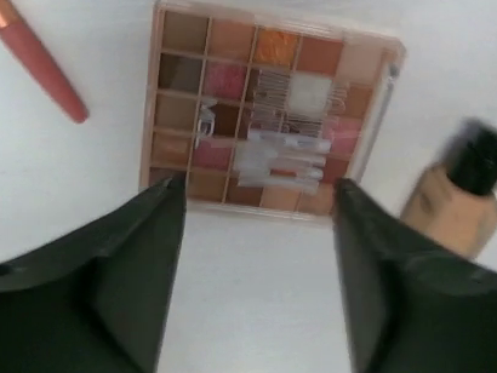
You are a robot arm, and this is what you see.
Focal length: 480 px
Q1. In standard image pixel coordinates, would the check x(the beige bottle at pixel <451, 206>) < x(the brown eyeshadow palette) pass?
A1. No.

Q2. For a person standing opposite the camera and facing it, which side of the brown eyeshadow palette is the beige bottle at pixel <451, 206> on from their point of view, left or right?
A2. Left.

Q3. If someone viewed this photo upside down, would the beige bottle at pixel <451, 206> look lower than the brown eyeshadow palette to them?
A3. No.

